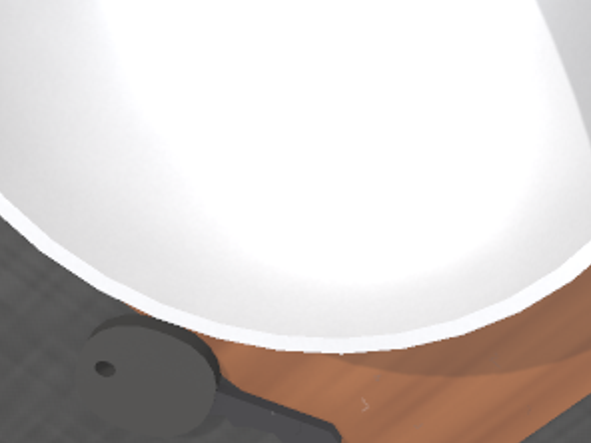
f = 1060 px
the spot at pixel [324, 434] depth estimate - 0.22m
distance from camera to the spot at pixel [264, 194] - 0.18m
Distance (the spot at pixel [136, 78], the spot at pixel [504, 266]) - 0.07m
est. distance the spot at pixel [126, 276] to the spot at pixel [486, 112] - 0.06m
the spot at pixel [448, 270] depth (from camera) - 0.17m
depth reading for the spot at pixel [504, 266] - 0.16m
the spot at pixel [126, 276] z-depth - 0.17m
